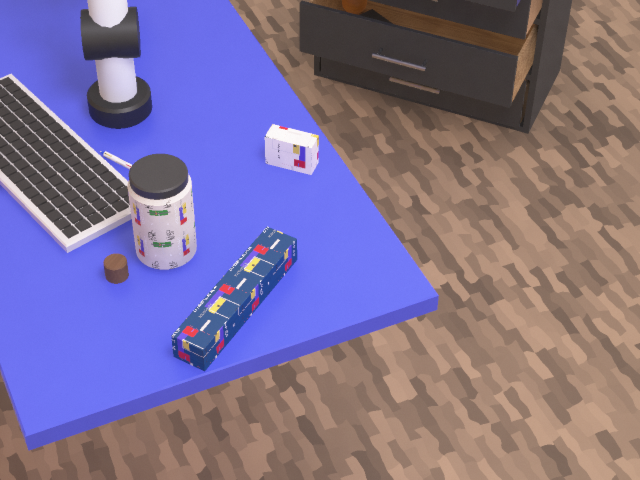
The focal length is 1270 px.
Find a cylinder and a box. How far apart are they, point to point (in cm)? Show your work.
Cylinder: at (116, 268), depth ≈ 155.9 cm
Box: at (234, 299), depth ≈ 150.8 cm
Offset across the image ≈ 15.2 cm
Depth offset = 155.9 - 150.8 = 5.1 cm
Distance = sqrt(offset across the image^2 + depth offset^2) = sqrt(15.2^2 + 5.1^2) = 16.0 cm
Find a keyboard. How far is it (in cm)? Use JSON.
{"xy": [56, 171], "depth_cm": 170.5}
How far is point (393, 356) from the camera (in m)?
2.65
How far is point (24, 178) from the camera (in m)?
1.69
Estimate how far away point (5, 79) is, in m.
1.84
